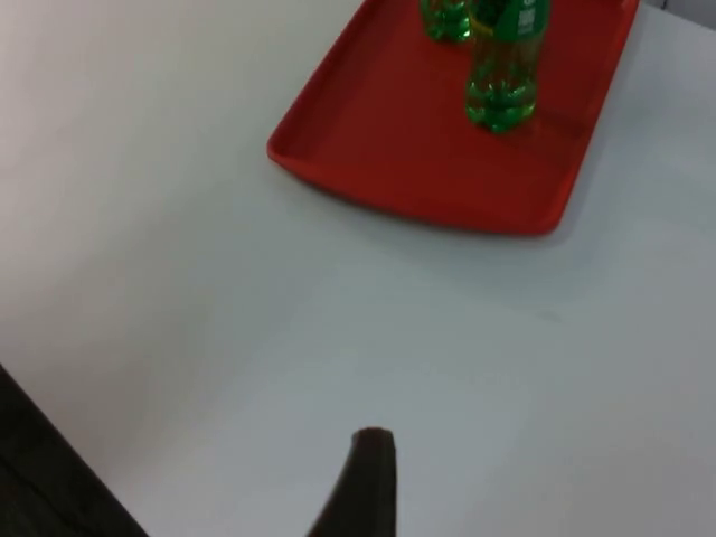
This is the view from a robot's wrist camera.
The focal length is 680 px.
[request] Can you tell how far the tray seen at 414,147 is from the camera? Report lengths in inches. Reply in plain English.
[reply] The tray seen at 414,147 sits about 23.6 inches away.
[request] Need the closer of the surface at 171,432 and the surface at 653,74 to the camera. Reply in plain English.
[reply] the surface at 171,432
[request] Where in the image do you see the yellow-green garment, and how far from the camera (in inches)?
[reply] No yellow-green garment in view, so I can't say.
